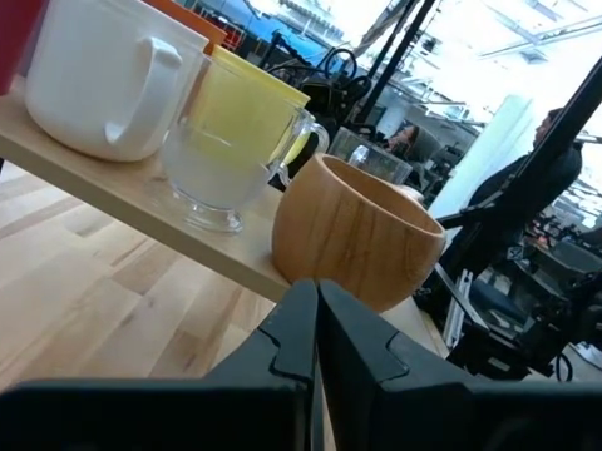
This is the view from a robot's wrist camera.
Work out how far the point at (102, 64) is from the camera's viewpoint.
20.5 cm.
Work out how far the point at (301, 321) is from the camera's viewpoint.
7.8 cm.
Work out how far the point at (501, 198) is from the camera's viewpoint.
74.0 cm.
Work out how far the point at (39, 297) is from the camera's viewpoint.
31.6 cm.
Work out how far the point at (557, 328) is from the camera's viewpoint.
80.2 cm.
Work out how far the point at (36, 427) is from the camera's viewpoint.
3.4 cm.
